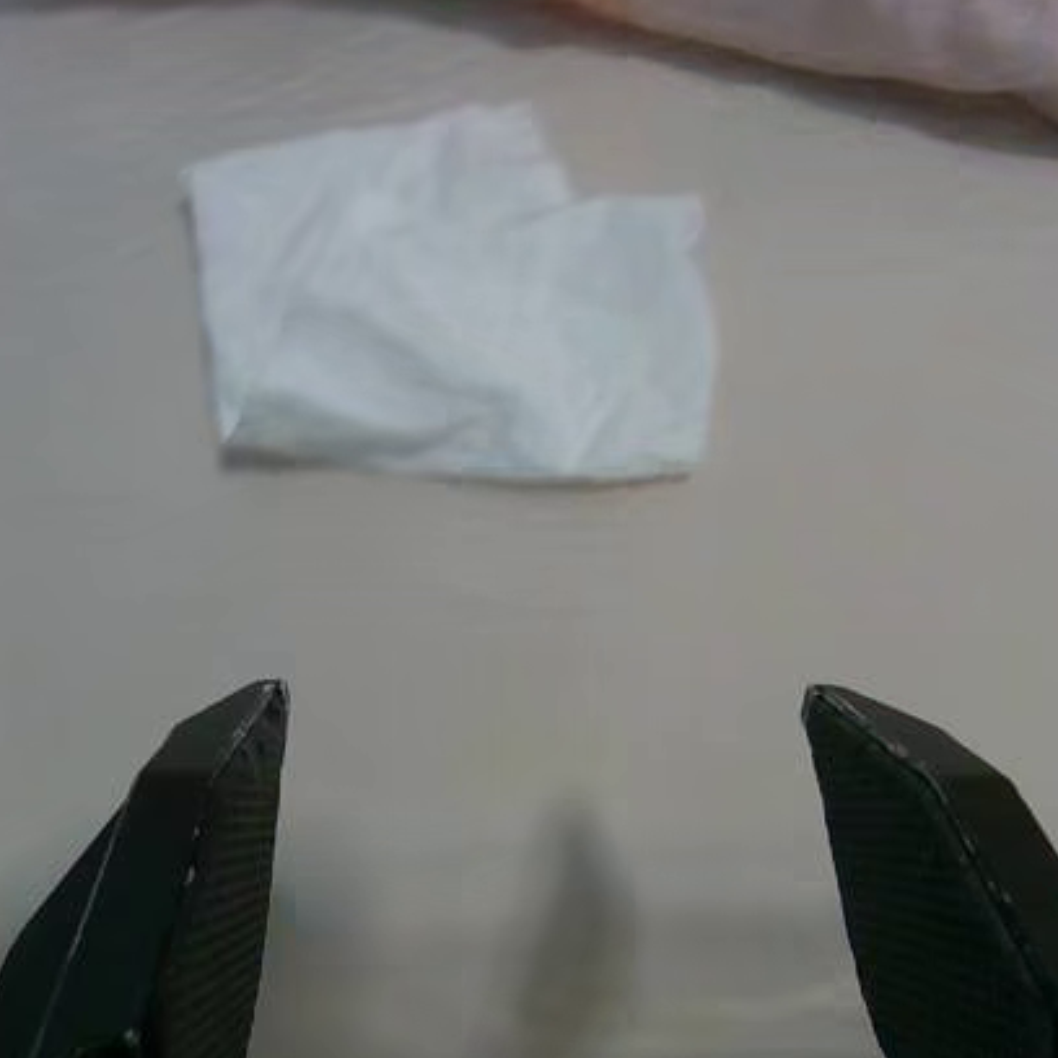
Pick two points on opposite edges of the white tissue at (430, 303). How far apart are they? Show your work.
True span ≈ 11.9 cm
Opposite edges: (206, 325), (702, 278)
Apparent span = sqrt((702 - 206)^2 + (325 - 278)^2) = 498 px
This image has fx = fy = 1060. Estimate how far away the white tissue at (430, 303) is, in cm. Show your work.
Distance from the camera = focal length * true span / apparent span = 1060 * 11.9 / 498 = 25.3 cm
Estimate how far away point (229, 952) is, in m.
0.09
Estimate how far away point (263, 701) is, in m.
0.11
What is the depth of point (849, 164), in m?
0.26
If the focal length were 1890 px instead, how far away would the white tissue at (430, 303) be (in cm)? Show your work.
Distance from the camera = focal length * true span / apparent span = 1890 * 11.9 / 498 = 45.2 cm
